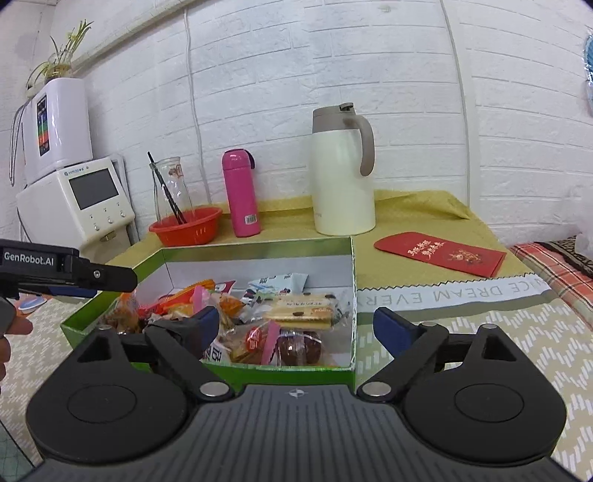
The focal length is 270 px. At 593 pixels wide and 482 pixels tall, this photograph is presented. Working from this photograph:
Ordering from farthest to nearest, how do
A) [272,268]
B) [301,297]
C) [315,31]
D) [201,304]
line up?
[315,31]
[272,268]
[301,297]
[201,304]

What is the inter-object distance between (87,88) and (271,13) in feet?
2.270

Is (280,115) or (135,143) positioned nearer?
(280,115)

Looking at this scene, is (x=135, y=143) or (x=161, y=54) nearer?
(x=161, y=54)

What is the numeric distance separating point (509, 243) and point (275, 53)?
2.555 feet

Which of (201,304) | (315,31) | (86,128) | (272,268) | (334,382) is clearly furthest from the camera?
(86,128)

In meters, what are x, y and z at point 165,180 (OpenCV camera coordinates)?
(-0.304, -0.140, 0.577)

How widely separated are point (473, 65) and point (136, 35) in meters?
0.955

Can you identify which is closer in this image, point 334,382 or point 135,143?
point 334,382

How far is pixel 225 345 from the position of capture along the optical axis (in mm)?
171

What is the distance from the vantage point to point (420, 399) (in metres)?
0.047

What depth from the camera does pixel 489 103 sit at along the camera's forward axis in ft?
1.602

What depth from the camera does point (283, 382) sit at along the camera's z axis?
0.143m

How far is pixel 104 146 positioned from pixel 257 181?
0.571 metres

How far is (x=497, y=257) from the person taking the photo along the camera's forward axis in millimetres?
345

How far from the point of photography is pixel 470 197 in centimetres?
57.7

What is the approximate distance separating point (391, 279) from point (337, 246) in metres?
0.092

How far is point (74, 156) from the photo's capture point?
0.580 metres

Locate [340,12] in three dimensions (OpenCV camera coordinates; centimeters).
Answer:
(10.2, -54.5, 48.7)

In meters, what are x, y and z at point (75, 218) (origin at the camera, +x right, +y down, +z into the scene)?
(-0.577, -0.060, 0.546)

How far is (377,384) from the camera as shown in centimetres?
5.7

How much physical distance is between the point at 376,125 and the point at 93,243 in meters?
0.800

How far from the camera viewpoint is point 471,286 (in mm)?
296
